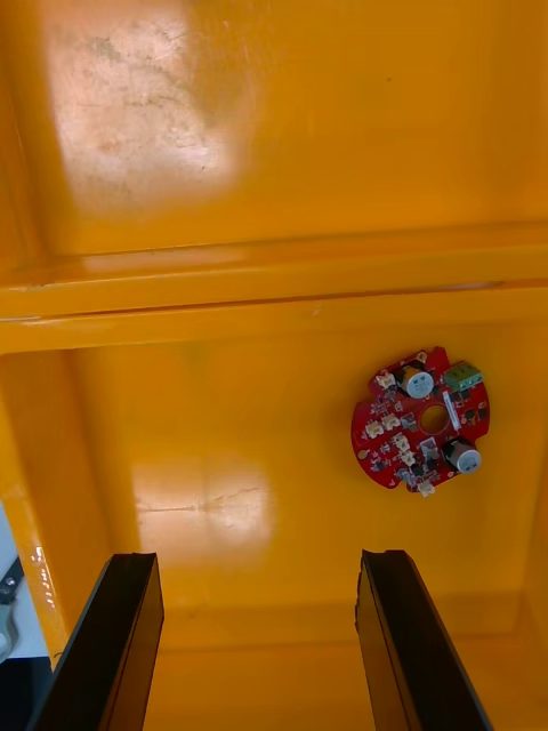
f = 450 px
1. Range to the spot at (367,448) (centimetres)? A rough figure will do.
Maybe 27 centimetres.
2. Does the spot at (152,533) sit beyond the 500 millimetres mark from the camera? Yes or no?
no
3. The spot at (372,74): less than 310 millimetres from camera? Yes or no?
yes
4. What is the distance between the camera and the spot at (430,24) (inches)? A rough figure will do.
Somewhere near 9 inches.
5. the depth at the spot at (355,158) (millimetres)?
Maybe 237 millimetres.
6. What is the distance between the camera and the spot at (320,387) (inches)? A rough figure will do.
Close to 11 inches.
